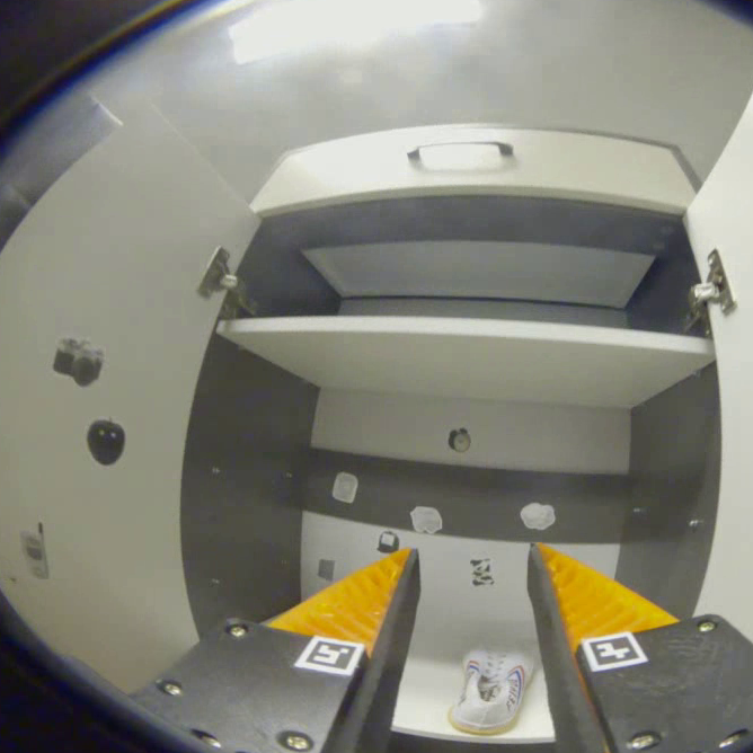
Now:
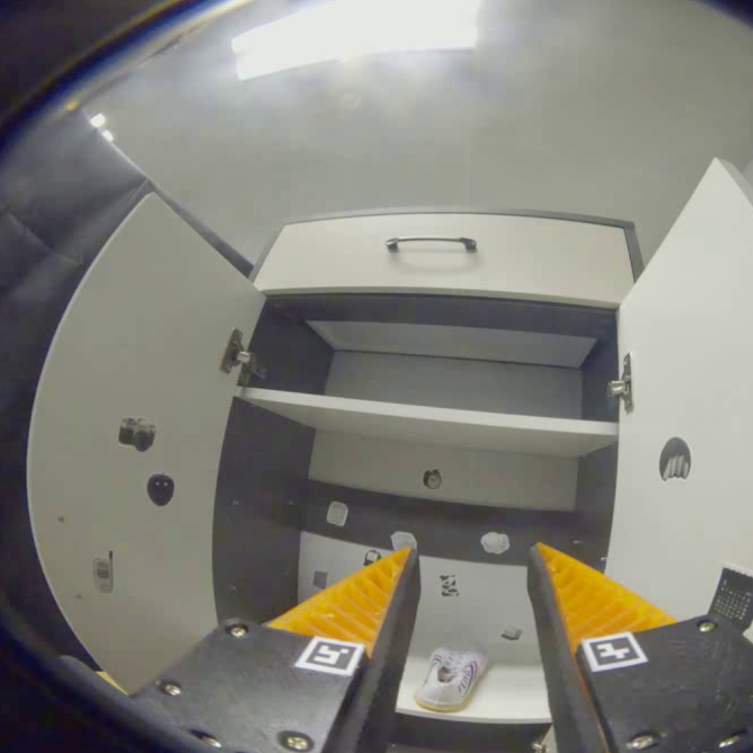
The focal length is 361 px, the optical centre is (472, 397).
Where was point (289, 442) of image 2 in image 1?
[286, 400]
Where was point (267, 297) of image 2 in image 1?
[263, 219]
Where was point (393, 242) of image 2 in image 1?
[415, 150]
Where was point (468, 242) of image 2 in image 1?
[503, 146]
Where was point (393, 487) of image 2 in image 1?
[413, 452]
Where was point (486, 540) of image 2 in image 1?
[527, 514]
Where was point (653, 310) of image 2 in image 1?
[738, 194]
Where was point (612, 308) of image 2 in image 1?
[678, 213]
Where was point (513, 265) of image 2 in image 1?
[556, 167]
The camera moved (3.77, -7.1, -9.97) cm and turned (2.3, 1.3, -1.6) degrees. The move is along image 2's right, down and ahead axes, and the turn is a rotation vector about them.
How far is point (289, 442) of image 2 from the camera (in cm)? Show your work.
In image 1: (286, 400)
Lens distortion: too large to triangulate
Depth ≈ 55.0 cm
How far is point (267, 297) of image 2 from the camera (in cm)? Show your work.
In image 1: (263, 219)
Lens distortion: too large to triangulate
Depth ≈ 42.4 cm
